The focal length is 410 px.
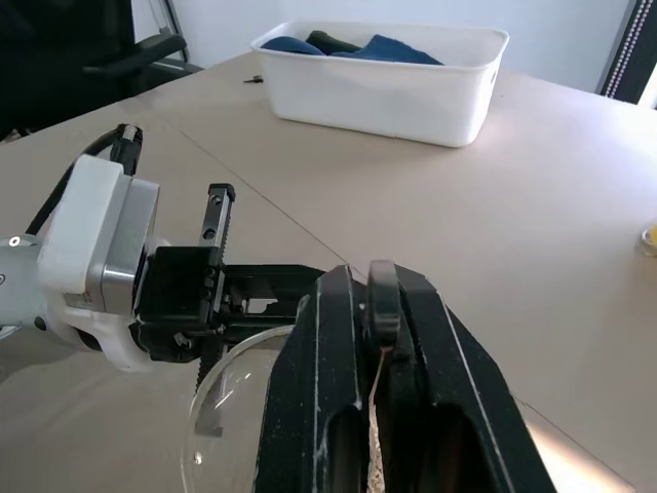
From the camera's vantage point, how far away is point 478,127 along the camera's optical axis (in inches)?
16.05

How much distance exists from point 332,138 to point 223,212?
0.272 m

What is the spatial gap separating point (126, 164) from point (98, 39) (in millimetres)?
960

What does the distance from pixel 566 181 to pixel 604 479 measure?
247 mm

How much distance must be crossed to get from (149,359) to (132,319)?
0.101ft

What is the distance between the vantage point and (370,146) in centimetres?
42.3

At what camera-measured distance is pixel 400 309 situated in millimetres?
73

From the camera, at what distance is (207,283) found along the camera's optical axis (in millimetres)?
170

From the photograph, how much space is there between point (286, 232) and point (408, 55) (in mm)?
221

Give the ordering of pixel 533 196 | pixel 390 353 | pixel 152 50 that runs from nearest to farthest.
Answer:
pixel 390 353, pixel 533 196, pixel 152 50

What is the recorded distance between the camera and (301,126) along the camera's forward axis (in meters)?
0.469

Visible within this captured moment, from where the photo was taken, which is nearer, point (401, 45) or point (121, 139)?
point (121, 139)

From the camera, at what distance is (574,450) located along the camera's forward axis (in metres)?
0.201

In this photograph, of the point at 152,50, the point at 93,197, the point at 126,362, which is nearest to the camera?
the point at 93,197

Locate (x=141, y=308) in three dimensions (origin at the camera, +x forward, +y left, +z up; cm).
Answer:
(16.3, 7.4, -2.5)

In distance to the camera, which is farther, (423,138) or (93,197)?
(423,138)

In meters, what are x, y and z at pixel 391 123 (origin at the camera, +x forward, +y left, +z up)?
(0.400, -0.068, 0.121)

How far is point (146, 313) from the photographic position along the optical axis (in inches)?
6.38

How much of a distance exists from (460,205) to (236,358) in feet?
0.829

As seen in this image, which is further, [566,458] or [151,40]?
[151,40]

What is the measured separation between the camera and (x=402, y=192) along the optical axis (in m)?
0.364

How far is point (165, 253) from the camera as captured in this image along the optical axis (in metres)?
0.177

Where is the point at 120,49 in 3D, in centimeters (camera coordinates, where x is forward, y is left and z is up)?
(87.0, 44.0, 42.7)
